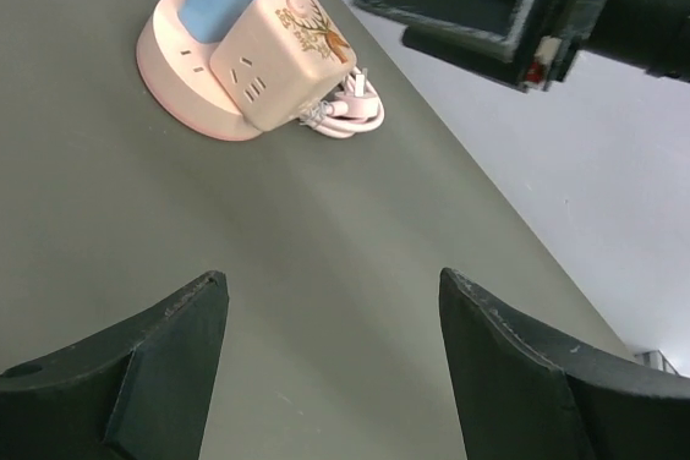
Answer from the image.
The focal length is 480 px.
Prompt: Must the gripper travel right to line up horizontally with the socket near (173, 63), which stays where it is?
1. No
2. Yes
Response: 1

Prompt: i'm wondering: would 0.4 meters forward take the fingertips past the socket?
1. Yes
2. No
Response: 1

